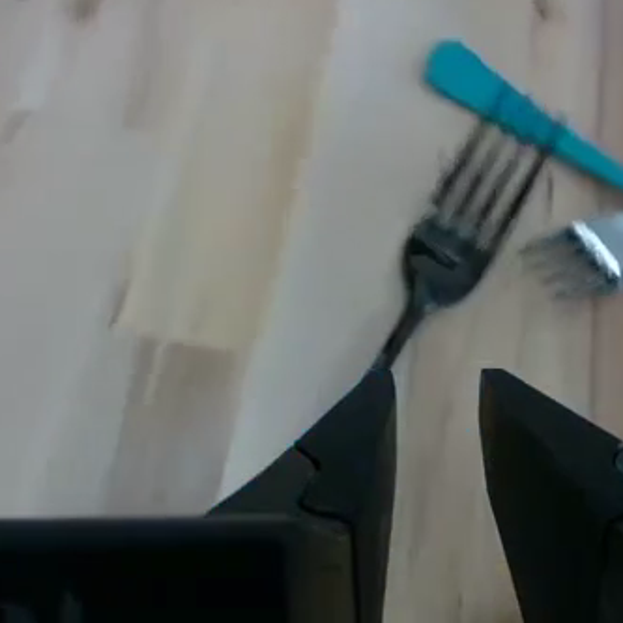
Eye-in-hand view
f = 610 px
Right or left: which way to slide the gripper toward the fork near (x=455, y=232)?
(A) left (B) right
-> B
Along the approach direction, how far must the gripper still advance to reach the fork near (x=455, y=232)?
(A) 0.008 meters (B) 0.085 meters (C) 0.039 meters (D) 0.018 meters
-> B
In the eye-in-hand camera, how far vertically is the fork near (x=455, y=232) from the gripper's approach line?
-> up by 0.009 meters
